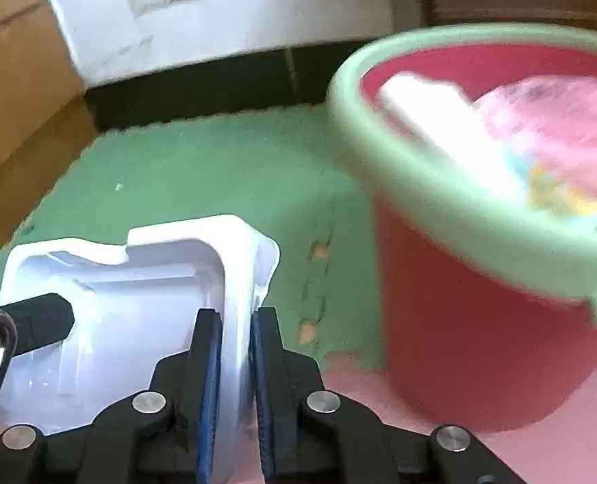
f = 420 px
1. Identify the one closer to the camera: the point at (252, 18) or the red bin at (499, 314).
red bin at (499, 314)
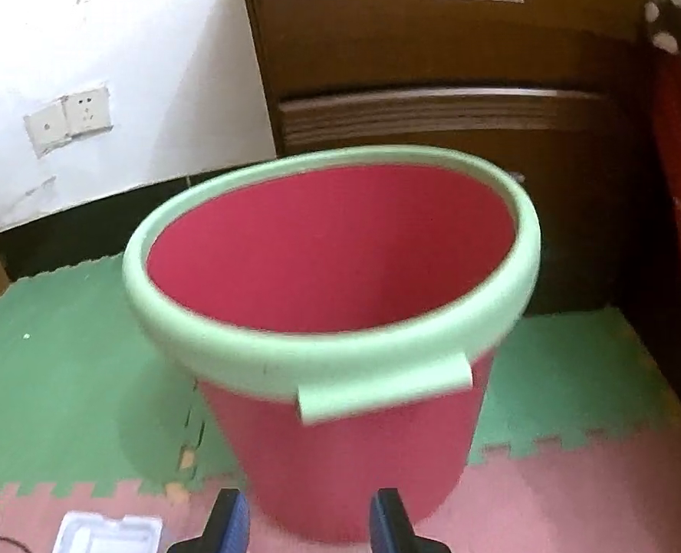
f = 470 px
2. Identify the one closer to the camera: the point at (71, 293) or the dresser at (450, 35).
dresser at (450, 35)
